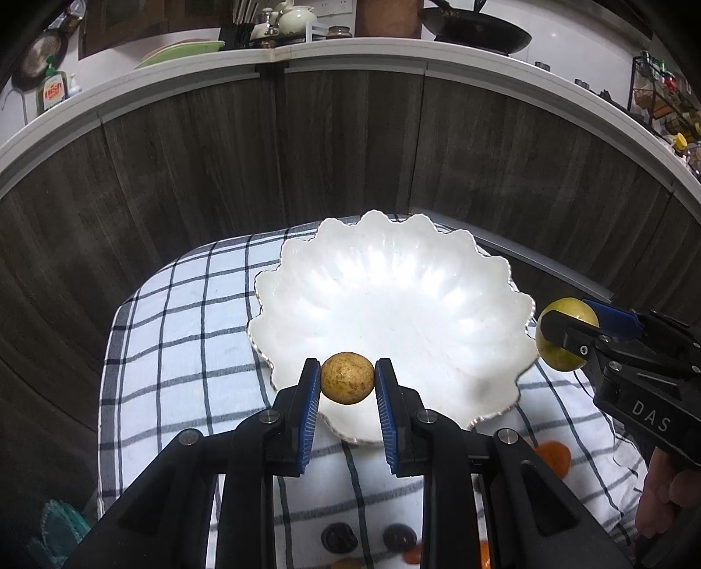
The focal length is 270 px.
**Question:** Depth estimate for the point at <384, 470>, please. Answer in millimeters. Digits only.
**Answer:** 195

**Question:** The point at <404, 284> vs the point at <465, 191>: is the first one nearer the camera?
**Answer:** yes

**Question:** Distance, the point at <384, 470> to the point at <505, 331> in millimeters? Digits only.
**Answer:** 186

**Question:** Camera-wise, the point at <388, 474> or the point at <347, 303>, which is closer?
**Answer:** point at <388, 474>

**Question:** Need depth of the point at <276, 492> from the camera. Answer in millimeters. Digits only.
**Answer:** 178

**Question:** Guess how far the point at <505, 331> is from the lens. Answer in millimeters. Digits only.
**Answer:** 251

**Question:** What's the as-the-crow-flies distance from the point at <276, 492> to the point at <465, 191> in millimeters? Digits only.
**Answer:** 596

